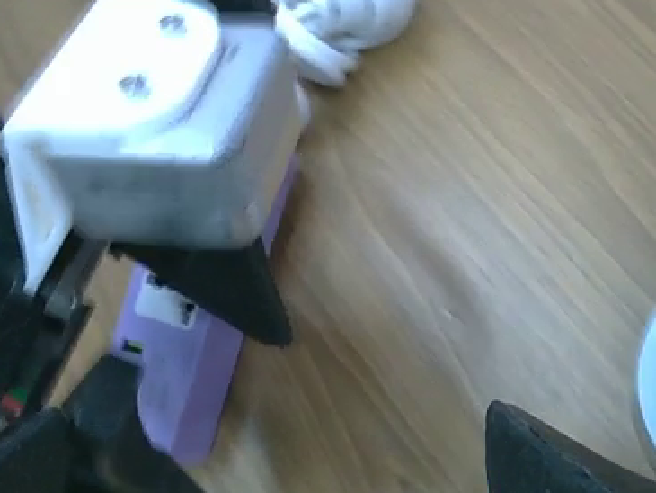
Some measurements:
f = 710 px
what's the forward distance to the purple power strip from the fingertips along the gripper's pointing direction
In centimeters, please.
10.2 centimeters
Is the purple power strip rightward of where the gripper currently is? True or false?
false
